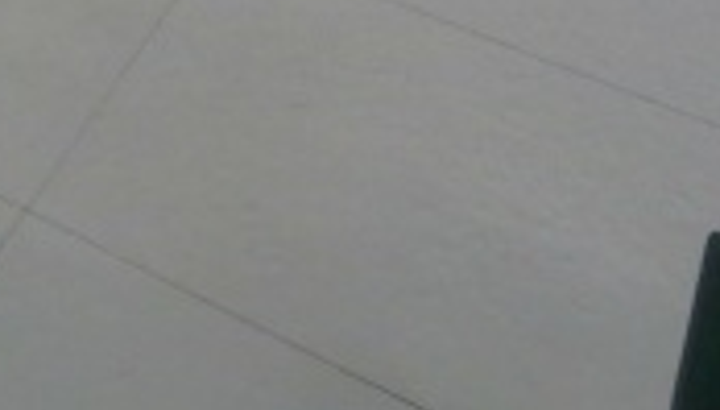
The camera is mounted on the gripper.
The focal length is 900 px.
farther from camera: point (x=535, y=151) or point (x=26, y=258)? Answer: point (x=535, y=151)
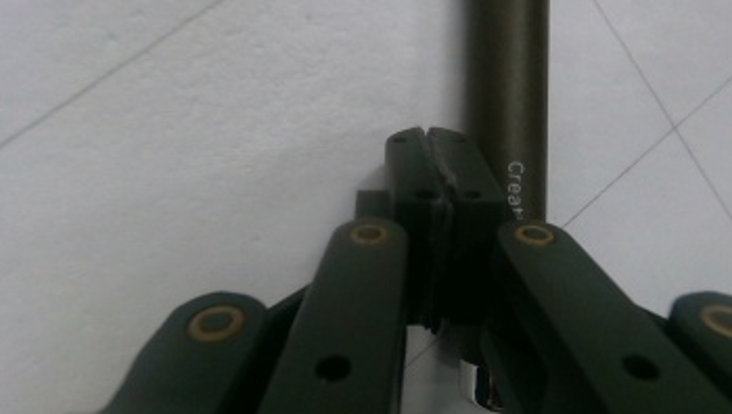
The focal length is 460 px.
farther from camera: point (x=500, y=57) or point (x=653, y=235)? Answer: point (x=653, y=235)
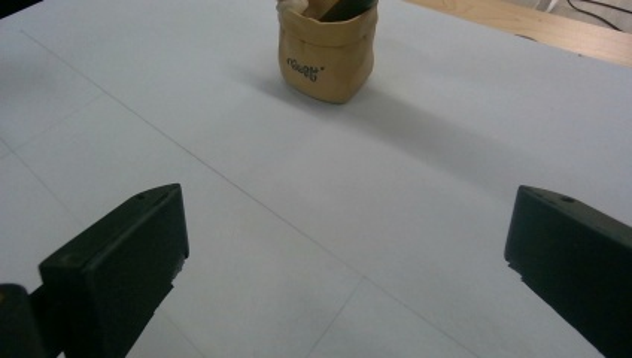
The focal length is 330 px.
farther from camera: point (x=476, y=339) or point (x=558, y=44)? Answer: point (x=558, y=44)
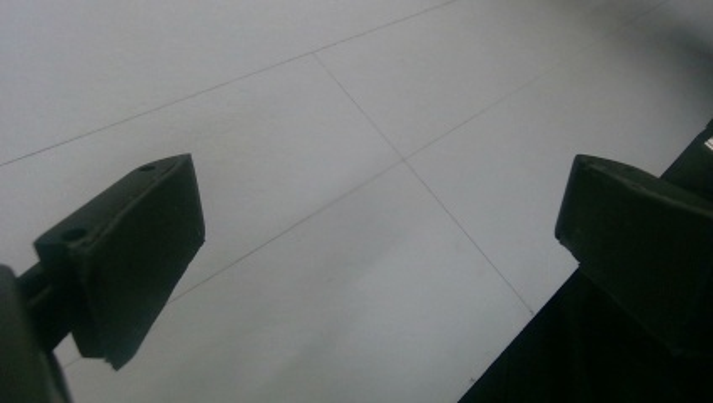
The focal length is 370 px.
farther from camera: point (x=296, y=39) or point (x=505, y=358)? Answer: point (x=296, y=39)
